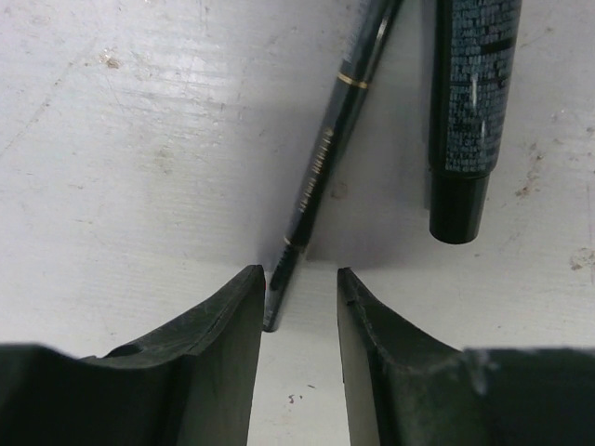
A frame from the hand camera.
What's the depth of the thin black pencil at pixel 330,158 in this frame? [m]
0.124

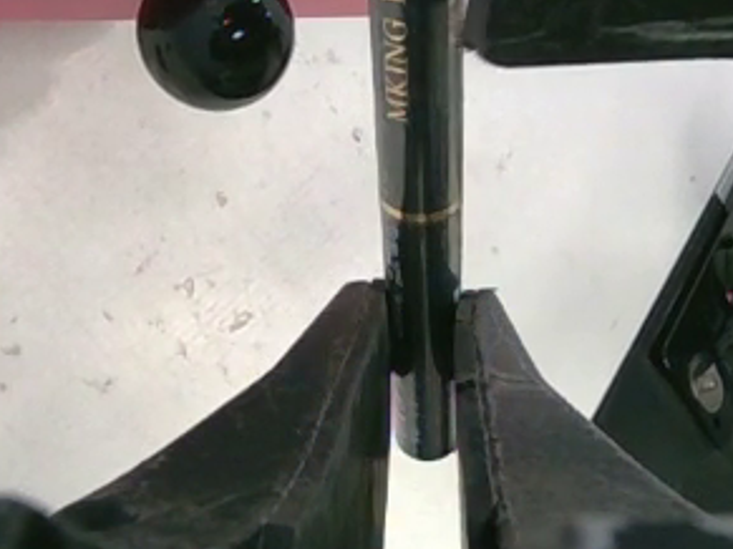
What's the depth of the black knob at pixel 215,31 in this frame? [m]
0.206

